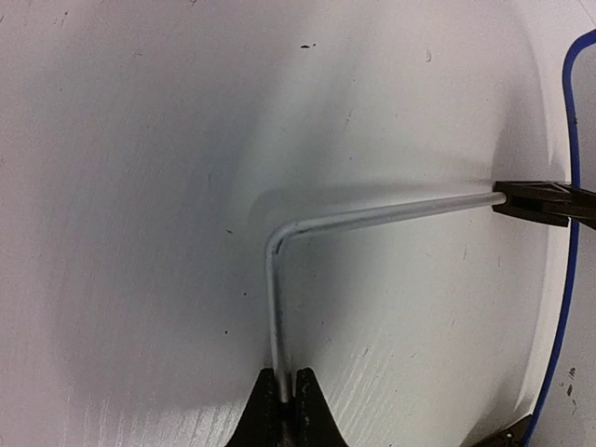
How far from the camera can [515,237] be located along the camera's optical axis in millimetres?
127

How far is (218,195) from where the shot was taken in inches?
3.58

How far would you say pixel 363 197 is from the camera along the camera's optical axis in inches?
4.06

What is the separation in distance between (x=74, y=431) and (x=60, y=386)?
2.2 cm

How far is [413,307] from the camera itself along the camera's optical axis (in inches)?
4.44

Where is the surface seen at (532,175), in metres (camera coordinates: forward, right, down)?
(0.129, 0.124, -0.022)

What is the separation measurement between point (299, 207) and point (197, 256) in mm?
34

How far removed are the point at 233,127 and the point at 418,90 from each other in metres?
0.070

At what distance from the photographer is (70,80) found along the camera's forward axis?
0.247 ft

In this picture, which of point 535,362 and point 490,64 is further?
point 535,362

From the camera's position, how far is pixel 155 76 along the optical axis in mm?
83

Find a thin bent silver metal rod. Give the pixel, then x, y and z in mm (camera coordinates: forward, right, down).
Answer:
(372, 216), at (105, 28, 0)

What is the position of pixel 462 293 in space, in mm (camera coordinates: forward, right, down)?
(120, 74, 33)

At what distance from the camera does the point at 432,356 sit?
0.390 ft

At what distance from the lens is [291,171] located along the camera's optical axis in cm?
9.6

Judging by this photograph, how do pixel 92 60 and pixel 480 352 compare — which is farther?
pixel 480 352

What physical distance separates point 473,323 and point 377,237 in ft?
0.234

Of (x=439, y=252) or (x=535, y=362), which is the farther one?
(x=535, y=362)
